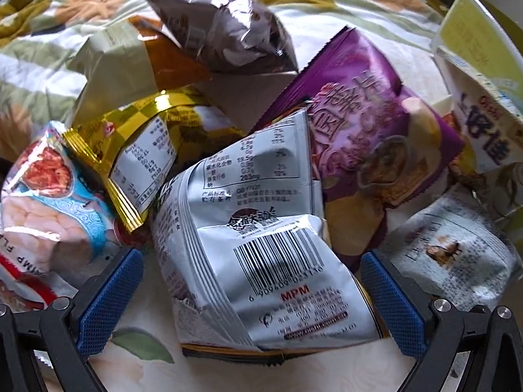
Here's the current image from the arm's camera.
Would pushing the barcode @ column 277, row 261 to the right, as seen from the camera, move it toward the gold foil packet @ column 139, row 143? no
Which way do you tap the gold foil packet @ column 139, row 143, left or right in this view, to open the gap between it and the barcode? left
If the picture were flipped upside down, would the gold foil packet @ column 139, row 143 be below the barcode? yes
